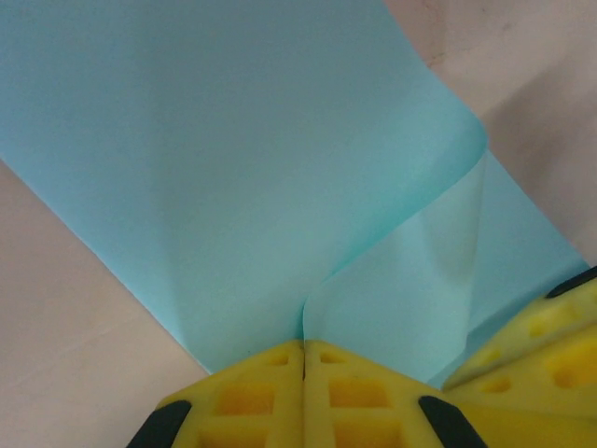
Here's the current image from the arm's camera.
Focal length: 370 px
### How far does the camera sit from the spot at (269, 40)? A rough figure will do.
4 in.

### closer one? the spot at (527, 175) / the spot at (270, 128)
I'd say the spot at (270, 128).

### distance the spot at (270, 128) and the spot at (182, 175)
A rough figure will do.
It comes to 1 in.

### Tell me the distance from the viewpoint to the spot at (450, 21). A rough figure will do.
Estimated at 4 in.

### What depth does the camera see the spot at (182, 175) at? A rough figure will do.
Somewhere near 3 in.

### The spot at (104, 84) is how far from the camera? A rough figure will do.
Approximately 3 in.

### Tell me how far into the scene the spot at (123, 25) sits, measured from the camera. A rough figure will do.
Depth: 3 in.

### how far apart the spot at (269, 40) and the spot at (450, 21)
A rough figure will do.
Close to 2 in.

